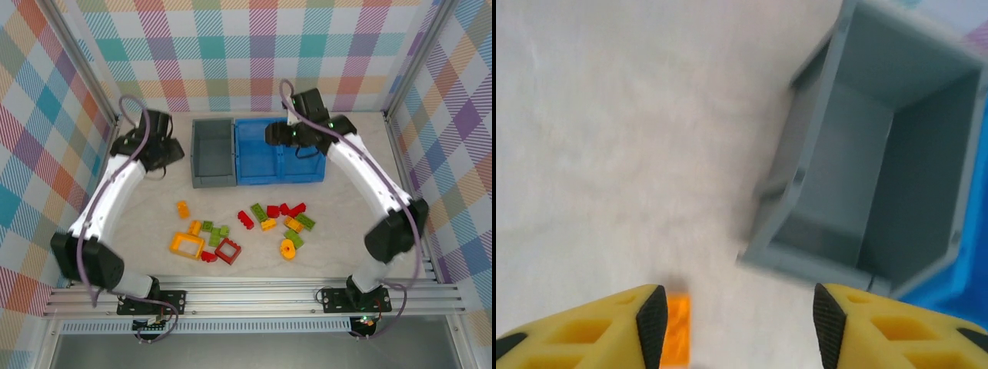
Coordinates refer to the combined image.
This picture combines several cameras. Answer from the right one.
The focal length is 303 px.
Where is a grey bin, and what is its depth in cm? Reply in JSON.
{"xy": [879, 177], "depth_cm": 36.1}
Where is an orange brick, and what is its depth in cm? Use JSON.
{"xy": [677, 326], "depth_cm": 28.0}
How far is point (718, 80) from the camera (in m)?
0.342
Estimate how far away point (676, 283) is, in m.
0.305
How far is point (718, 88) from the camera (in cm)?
34.1
